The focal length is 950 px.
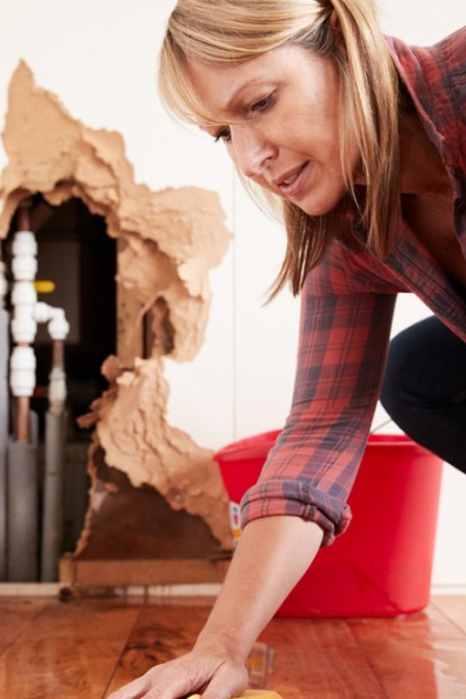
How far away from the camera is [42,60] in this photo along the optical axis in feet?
8.33

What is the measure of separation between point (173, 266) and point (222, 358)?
10.9 inches

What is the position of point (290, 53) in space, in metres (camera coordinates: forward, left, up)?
(1.09, -0.06, 0.33)

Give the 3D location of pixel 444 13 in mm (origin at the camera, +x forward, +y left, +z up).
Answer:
(2579, -559, 886)

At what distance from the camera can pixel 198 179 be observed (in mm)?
2534

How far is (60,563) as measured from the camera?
248 centimetres

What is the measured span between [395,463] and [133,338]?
0.83 metres

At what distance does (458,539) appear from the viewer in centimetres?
247

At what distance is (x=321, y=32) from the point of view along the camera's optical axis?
43.4 inches

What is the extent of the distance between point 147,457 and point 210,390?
0.24m

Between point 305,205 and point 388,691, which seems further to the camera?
point 388,691

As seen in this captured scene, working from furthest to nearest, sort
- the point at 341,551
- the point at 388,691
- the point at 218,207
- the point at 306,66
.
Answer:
the point at 218,207 → the point at 341,551 → the point at 388,691 → the point at 306,66

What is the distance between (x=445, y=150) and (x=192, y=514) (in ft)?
5.15

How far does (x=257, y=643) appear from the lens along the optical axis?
1.85 metres

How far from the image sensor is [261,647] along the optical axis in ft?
5.93

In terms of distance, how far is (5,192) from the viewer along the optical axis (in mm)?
2527

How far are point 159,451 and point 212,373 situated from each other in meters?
0.25

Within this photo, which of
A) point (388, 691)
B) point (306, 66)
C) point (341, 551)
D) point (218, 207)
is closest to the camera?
point (306, 66)

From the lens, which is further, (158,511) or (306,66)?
(158,511)

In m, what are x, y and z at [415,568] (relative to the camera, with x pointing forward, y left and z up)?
(2.15, -0.42, -0.50)

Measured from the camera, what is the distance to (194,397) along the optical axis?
8.16 ft

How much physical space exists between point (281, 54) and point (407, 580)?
140 cm
